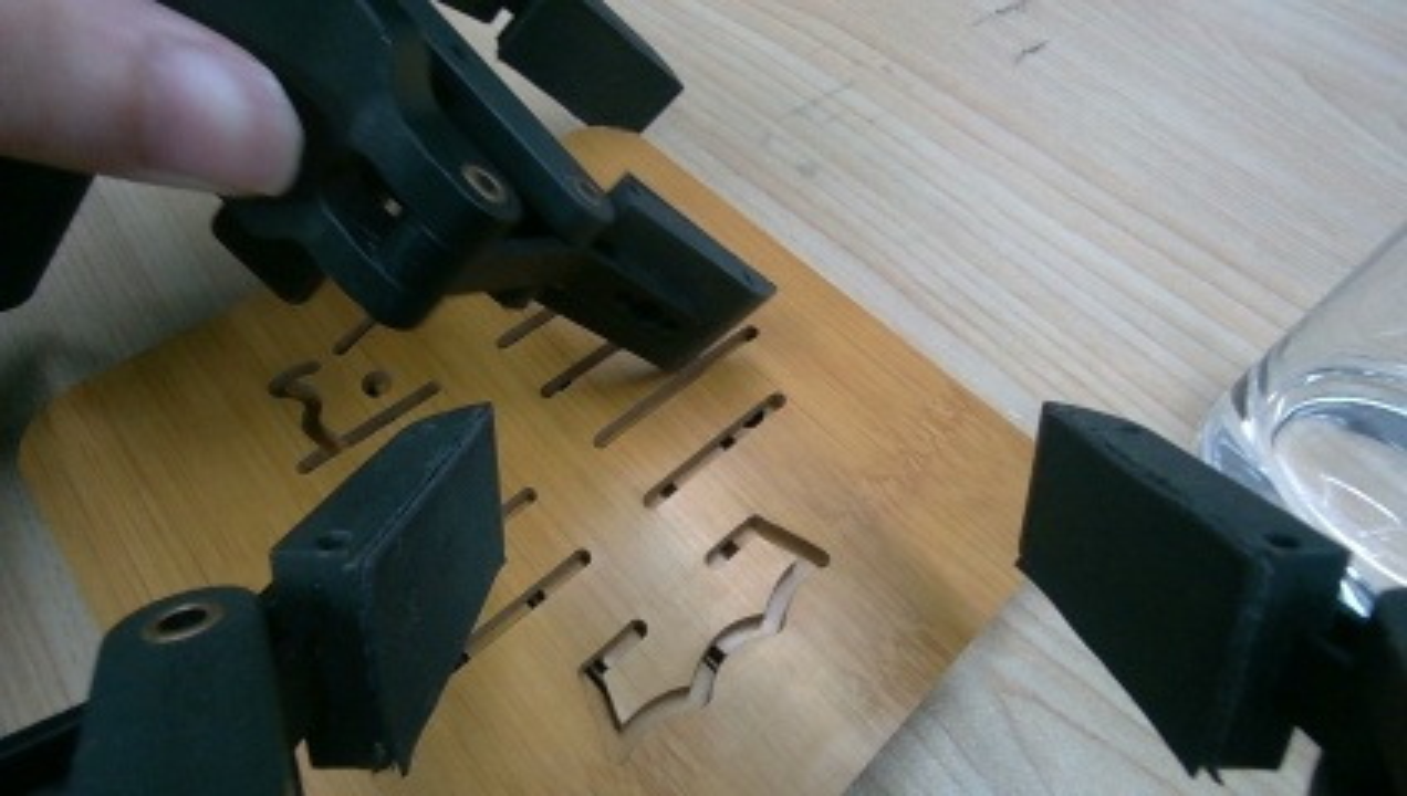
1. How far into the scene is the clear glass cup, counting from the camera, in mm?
147 millimetres
